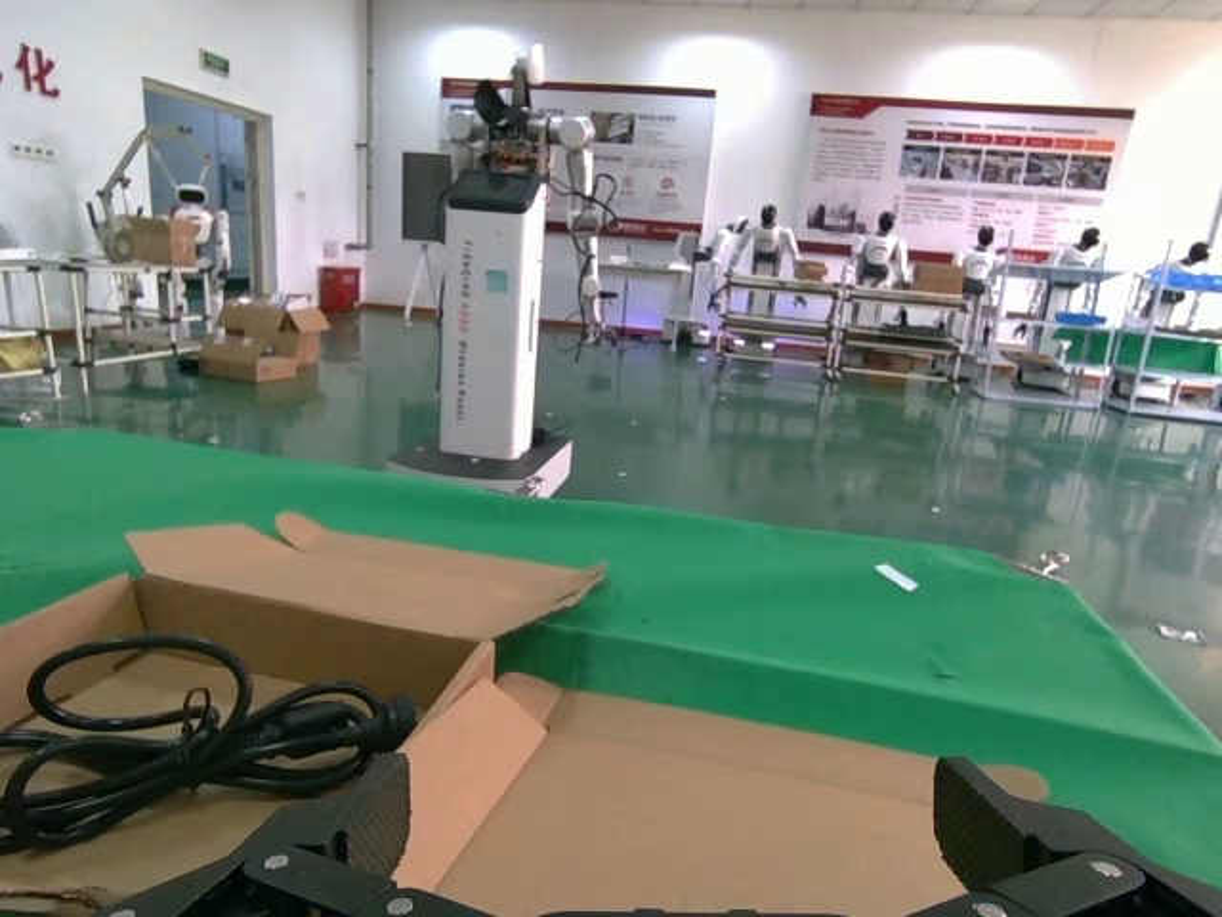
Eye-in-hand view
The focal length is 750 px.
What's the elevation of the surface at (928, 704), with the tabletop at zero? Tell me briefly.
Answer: Relative to the tabletop, the height of the surface at (928, 704) is 0 millimetres.
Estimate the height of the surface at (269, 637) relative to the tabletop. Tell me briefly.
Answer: The surface at (269, 637) is 21 millimetres above the tabletop.
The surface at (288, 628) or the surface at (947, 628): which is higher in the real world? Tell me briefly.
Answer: The one that's higher is the surface at (288, 628).
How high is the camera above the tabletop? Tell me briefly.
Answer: The lens's height over the tabletop is 266 millimetres.
